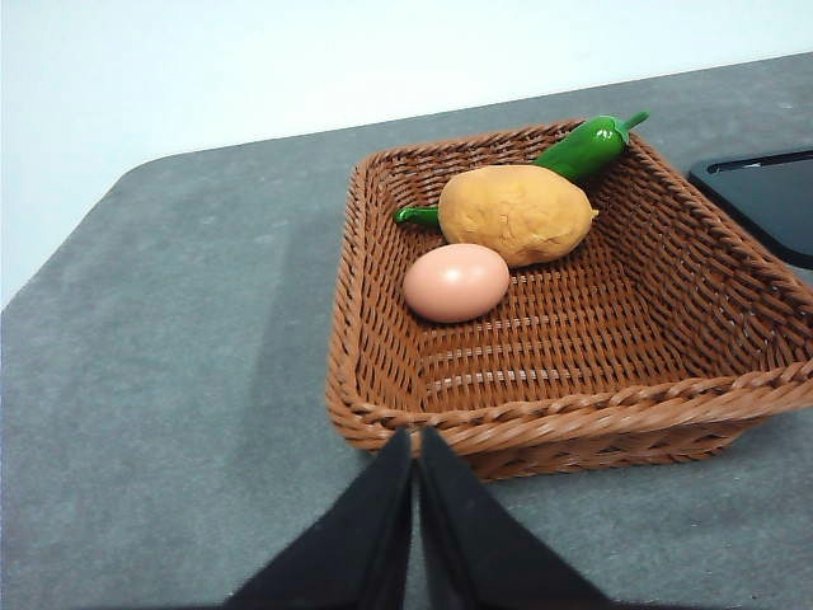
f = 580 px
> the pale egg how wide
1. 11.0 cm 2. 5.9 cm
2
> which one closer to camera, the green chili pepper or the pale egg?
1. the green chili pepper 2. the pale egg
2
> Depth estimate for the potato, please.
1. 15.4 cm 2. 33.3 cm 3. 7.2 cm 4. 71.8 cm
2
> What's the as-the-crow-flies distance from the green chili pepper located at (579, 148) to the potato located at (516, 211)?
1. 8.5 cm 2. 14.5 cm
1
